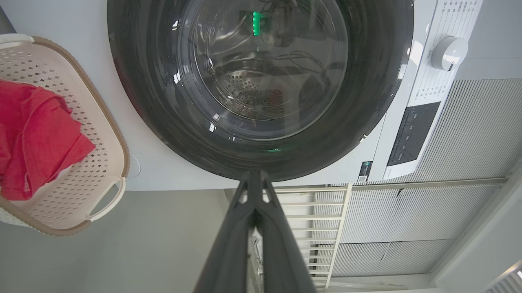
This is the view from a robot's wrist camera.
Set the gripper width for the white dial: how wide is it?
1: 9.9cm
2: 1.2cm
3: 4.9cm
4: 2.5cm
3
